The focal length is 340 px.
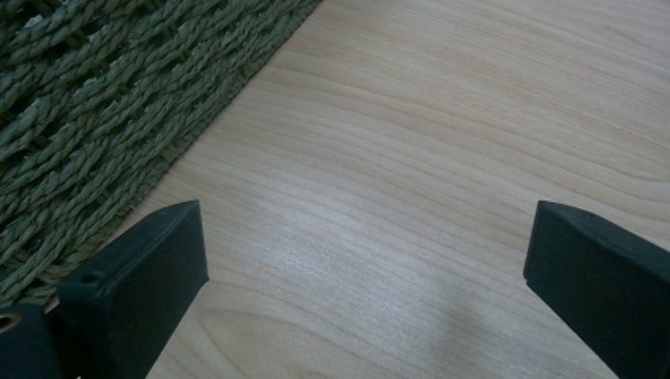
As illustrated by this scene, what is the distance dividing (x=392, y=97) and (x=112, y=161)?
120mm

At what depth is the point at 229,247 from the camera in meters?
0.129

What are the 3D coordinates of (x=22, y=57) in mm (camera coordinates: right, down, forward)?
(-78, -33, 86)

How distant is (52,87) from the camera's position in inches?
3.72

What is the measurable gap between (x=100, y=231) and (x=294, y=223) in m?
0.070

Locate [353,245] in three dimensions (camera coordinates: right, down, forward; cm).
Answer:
(0.7, 2.1, 13.0)

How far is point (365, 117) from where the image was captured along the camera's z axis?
15.9cm

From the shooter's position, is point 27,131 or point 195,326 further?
point 195,326

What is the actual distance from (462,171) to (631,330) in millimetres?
89

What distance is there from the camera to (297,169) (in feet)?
0.479

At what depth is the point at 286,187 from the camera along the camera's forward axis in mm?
142

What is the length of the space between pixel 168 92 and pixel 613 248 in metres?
0.140

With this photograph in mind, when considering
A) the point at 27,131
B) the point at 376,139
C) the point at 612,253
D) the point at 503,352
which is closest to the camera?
the point at 612,253

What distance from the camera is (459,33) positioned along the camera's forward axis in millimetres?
188

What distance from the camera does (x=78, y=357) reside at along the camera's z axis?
2.20 inches

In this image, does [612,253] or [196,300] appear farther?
[196,300]

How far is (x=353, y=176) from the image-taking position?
144 millimetres
